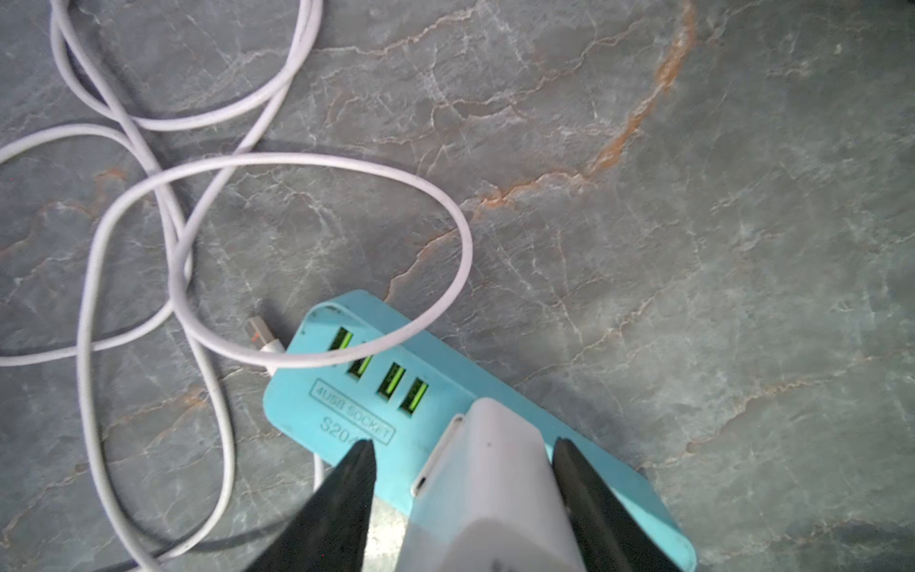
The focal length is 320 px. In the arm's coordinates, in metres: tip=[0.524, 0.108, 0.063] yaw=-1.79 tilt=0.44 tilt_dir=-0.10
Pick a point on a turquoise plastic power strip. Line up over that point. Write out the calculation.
Turquoise plastic power strip: at (392, 398)
Going straight down, the gripper lands at: (463, 435)
Gap right in the image ≈ -0.026 m
Gap up in the image ≈ 0.010 m
Image right, in the arm's axes = (cos(yaw), sin(yaw)) = (cos(-1.79), sin(-1.79)) = (-0.217, -0.976)
Image up, in the arm's axes = (-sin(yaw), cos(yaw)) = (0.976, -0.217)
Move = gap right × image right + gap up × image up = -0.026 × (-0.217, -0.976) + 0.010 × (0.976, -0.217) = (0.015, 0.023) m
Goal = tip + move = (0.524, 0.108) + (0.015, 0.023) = (0.539, 0.131) m
Distance to move = √(0.015² + 0.023²) = 0.027 m
Lined up already (within 0.02 m)? 0.027 ≥ 0.02, so no
